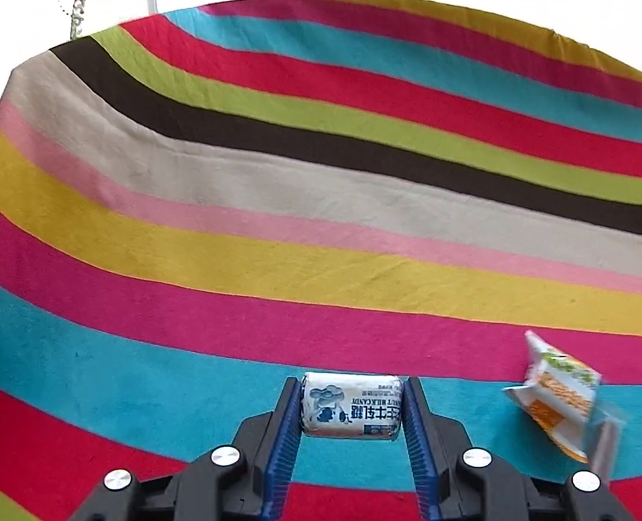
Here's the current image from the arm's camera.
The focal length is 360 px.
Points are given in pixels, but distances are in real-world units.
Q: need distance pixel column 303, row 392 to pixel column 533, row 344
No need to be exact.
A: Around 137 mm
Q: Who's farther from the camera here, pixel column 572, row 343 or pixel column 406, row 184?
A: Pixel column 406, row 184
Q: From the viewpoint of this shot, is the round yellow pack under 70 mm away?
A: Not in this picture
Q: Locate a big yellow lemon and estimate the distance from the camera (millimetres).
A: Not in the image
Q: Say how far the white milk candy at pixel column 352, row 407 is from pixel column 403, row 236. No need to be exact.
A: Around 176 mm
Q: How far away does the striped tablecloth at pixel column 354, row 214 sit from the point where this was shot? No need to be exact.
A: Around 274 mm
